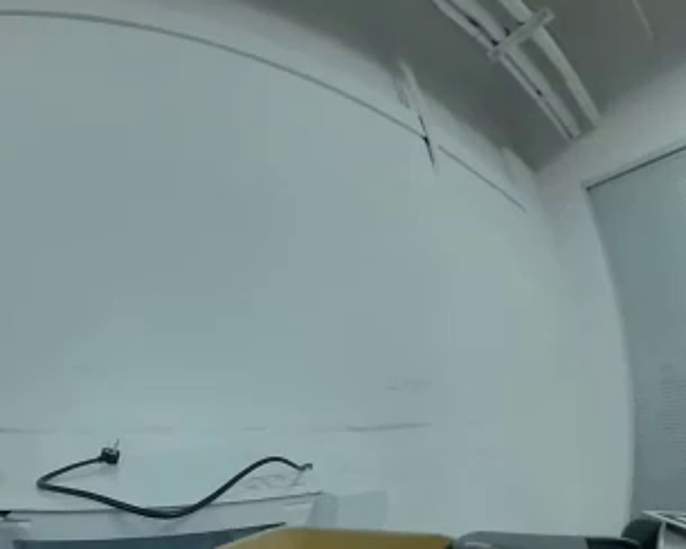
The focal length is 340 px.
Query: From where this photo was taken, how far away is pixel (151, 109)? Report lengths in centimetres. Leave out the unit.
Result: 83.4
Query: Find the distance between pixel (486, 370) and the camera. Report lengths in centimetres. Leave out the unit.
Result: 132.1
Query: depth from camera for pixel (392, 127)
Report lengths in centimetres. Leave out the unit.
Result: 154.6
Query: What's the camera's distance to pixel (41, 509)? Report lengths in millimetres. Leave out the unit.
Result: 172
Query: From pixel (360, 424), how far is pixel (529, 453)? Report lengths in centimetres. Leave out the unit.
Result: 104.2
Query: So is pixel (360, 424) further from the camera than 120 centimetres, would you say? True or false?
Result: False
